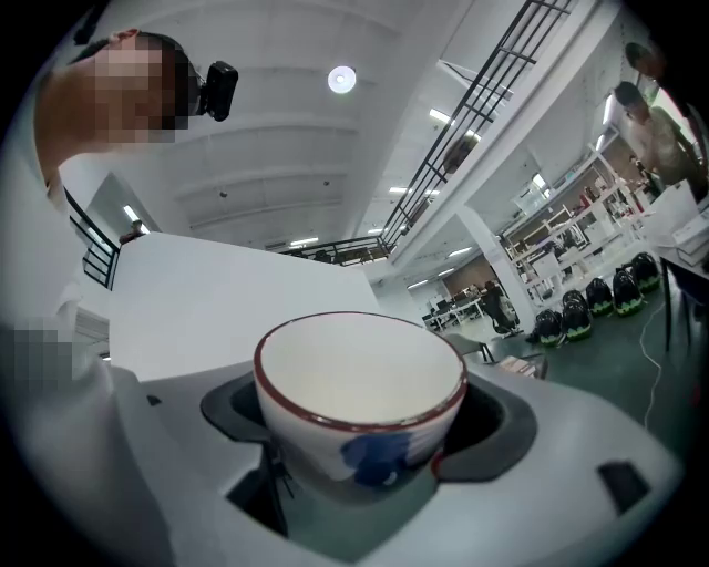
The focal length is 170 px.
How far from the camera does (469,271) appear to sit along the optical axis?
671.7 centimetres

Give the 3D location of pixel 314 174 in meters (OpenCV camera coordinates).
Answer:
(-1.441, -3.396, 4.812)

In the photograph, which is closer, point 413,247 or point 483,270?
point 413,247

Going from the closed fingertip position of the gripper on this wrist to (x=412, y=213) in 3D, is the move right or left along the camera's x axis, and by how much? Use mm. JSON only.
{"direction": "right", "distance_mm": 1386}

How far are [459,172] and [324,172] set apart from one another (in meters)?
4.25

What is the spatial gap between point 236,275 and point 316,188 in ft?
16.04

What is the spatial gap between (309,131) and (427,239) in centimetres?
427.0

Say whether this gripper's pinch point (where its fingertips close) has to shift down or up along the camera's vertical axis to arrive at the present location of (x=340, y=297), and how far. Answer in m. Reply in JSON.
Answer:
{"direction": "down", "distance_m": 0.175}

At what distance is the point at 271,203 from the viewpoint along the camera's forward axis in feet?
16.69

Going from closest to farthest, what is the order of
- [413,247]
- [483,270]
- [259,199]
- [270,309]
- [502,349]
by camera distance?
[270,309] → [502,349] → [413,247] → [259,199] → [483,270]

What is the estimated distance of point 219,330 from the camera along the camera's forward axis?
120.6cm

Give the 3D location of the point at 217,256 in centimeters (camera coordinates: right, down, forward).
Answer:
(-157.7, -25.7, 154.3)

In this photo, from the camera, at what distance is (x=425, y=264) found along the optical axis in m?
5.42

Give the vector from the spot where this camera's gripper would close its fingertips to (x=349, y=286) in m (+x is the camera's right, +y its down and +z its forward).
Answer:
(-0.116, 0.042, 2.142)

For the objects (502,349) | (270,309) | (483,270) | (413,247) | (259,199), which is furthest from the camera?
(483,270)

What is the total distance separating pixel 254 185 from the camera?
14.065 feet

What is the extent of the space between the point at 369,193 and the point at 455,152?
2.85 meters

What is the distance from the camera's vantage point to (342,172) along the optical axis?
5.14 metres

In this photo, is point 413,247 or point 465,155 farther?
point 413,247

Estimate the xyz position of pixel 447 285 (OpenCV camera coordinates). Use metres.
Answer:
(4.241, 0.284, 7.500)

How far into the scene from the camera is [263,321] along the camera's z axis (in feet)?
4.84

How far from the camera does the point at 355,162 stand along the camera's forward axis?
15.569 feet

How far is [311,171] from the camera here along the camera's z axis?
4.70 meters

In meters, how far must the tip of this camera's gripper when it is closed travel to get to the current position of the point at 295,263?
2.09

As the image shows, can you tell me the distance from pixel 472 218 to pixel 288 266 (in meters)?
2.87

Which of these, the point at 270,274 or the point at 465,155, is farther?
the point at 465,155

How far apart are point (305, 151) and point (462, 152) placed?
411.4 centimetres
